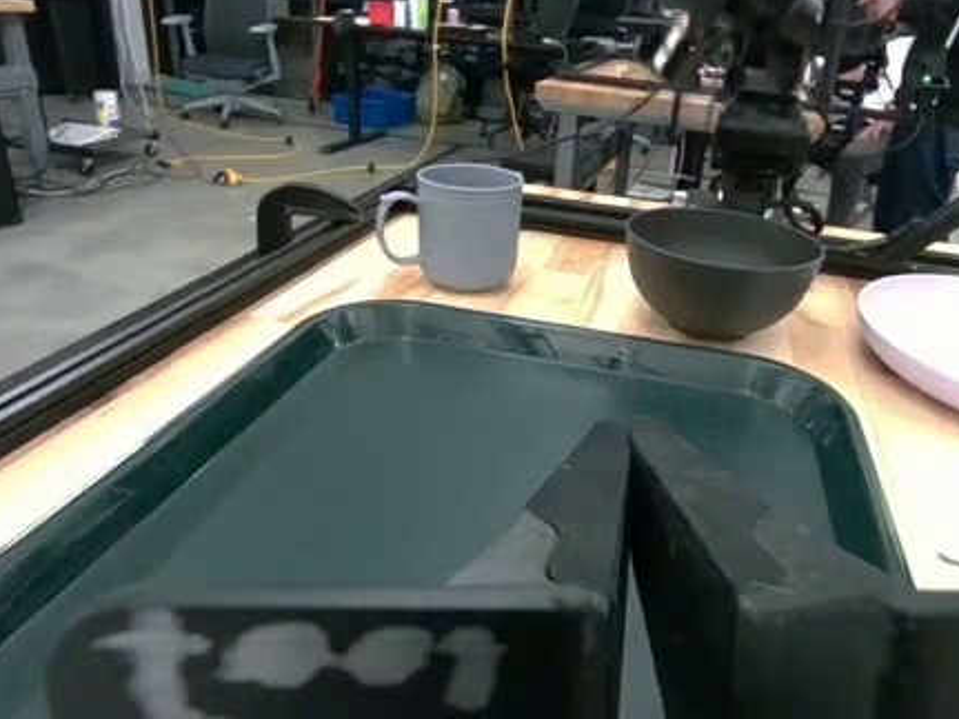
Aligning with the dark green tray @ (347, 471). Lateral correction? Vertical correction? Report lengths in cm. 13 centimetres to the left and 14 centimetres down, then it's aligned.
What's the camera depth reading for the dark green tray @ (347, 471)? Report lengths in cm. It's about 37 centimetres away.
